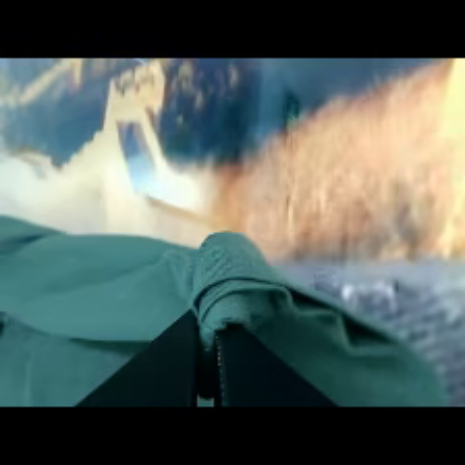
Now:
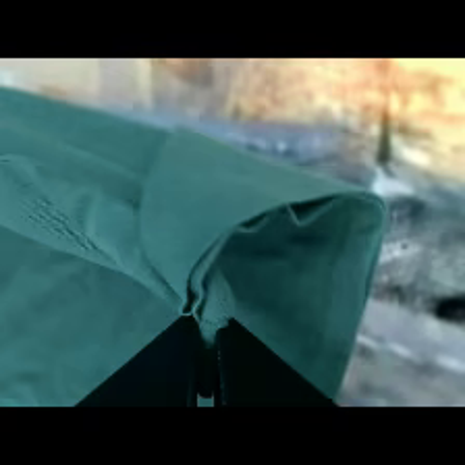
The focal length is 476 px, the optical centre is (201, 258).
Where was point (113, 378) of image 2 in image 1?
on the gripper
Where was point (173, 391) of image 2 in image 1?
on the gripper
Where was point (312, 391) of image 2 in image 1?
on the gripper
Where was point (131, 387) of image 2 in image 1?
on the gripper
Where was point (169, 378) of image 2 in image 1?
on the gripper
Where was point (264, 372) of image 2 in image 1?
on the gripper
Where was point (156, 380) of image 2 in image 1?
on the gripper
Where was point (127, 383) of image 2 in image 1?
on the gripper
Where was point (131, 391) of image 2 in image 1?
on the gripper
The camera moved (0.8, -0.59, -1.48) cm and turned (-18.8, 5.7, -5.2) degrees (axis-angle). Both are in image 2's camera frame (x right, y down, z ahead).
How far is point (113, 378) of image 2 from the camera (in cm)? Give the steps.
Match in image 1: it moves with the camera, so can't triangulate
Depth ≈ 13.3 cm
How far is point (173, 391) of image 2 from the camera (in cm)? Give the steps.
Match in image 1: it moves with the camera, so can't triangulate
Depth ≈ 12.8 cm
